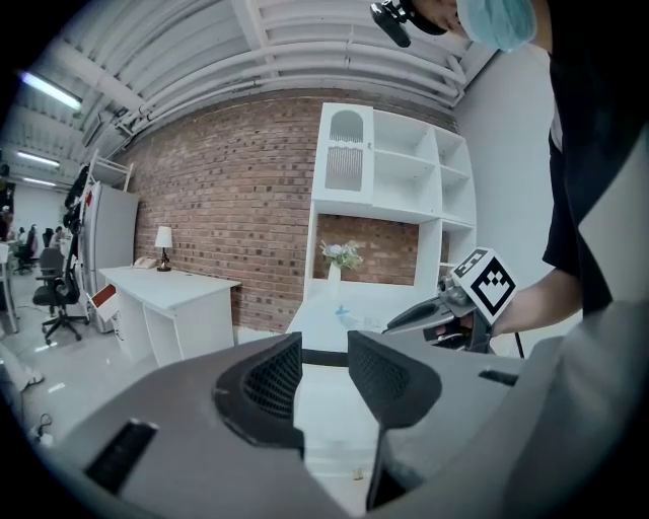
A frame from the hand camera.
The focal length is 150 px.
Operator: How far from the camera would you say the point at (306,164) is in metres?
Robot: Looks like 1.037 metres.
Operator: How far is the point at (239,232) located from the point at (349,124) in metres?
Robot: roughly 1.033 metres
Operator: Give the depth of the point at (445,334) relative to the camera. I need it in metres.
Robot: About 0.165 metres from the camera.
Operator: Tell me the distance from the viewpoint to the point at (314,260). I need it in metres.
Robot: Looks like 1.057 metres.
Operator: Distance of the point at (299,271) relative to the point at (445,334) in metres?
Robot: Around 0.969 metres, point to point.
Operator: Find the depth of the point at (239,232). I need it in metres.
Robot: I'd say 1.067 metres.
